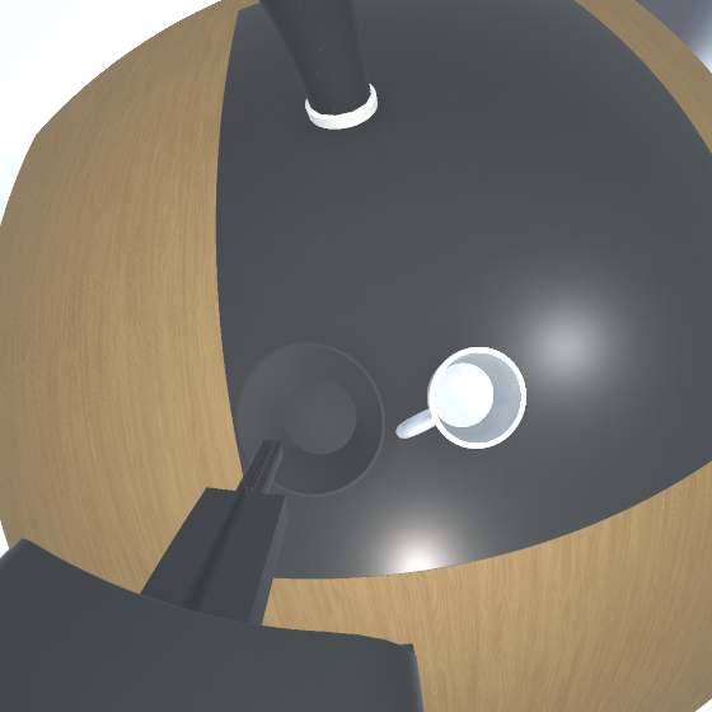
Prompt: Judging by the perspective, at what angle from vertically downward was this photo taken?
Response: 10°

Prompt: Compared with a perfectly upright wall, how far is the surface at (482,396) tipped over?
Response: 90°

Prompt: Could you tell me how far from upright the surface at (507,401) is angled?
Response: 3°

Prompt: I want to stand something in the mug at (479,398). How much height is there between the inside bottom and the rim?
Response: 6.4 cm

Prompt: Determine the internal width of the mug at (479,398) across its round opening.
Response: 6.3 cm

